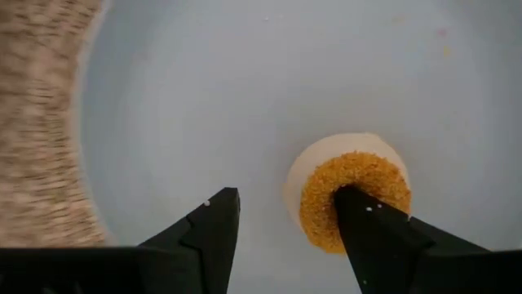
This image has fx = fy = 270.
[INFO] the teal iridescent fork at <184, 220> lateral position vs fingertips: Teal iridescent fork not found
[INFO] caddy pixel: Not visible
